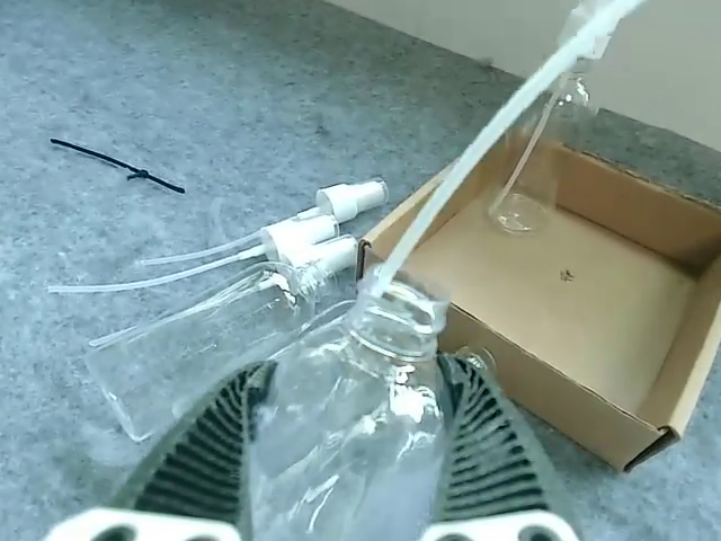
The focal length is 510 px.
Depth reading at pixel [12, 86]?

38.8 centimetres.

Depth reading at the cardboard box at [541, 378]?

21.0 centimetres.

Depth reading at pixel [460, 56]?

47.7 centimetres.

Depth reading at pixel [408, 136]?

38.0 centimetres.

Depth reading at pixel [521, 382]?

22.1 centimetres.

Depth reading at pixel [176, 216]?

30.3 centimetres.

